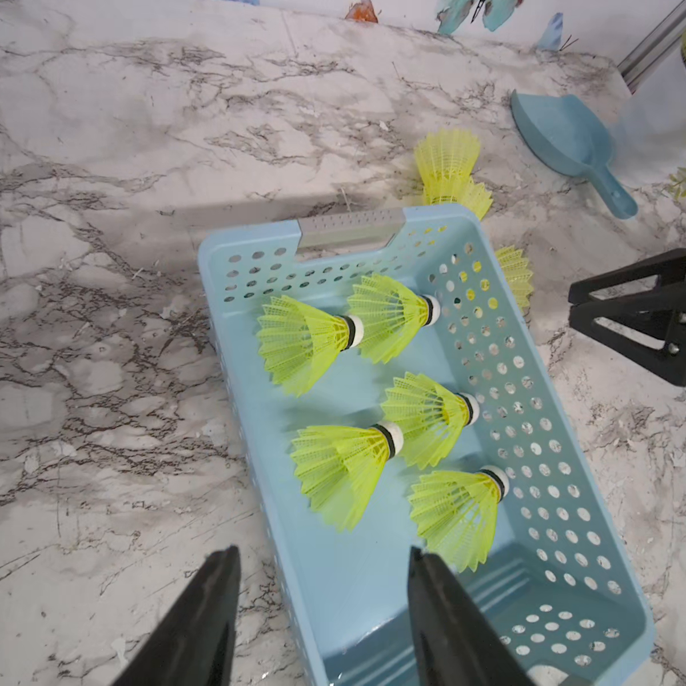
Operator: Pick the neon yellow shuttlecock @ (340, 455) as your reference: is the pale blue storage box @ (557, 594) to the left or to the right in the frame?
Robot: right
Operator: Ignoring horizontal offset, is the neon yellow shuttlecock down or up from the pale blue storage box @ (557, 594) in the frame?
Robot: up
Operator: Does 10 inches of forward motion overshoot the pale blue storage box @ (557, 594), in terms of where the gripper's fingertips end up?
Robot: yes
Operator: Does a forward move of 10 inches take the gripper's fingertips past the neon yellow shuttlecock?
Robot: yes
